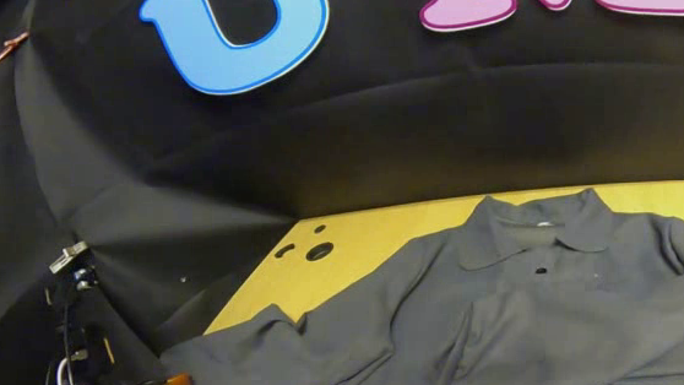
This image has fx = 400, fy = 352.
- Tell me the distance from the camera to the surface at (281, 33). Reply in plain English.
- Its depth is about 0.537 m.
- Verify: the surface at (440, 126) has smaller depth from the camera than the surface at (215, 160).
- yes
- So how far is the surface at (253, 98) from the surface at (440, 126)? Reply in plain English.
- Estimated: 0.309 m.
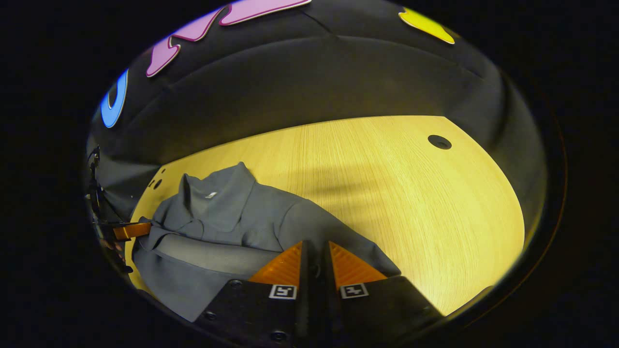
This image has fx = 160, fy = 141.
- Tell me the distance from the camera to the surface at (432, 112). Reply in plain English.
- Its depth is about 0.289 m.
- So how far is the surface at (354, 147) from the surface at (400, 80)? Reply in plain English.
- Estimated: 0.201 m.
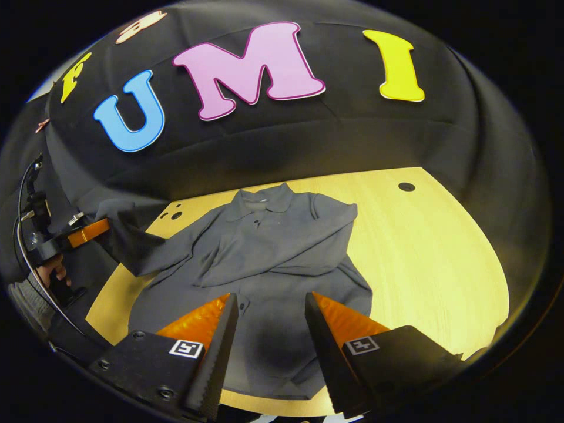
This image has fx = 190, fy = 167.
- Tell me the distance from the camera to the surface at (141, 300). Reply in plain English.
- Its depth is about 0.329 m.
- So how far is the surface at (122, 284) from the surface at (121, 170)? Reply in plain English.
- Estimated: 0.540 m.
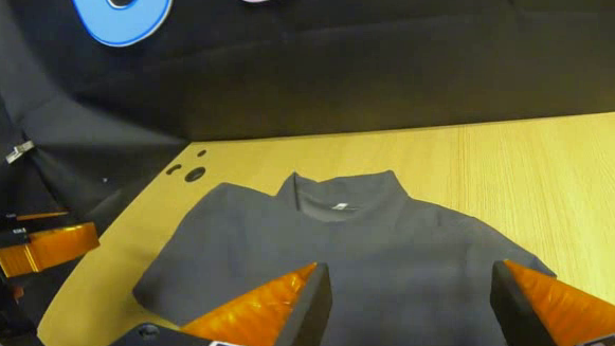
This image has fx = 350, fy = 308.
- Tell me the distance from the camera to the surface at (592, 288). Reply in plain English.
- Its depth is about 0.239 m.
- So how far is the surface at (384, 234) from the surface at (487, 93)? Reply in plain English.
- Estimated: 0.281 m.
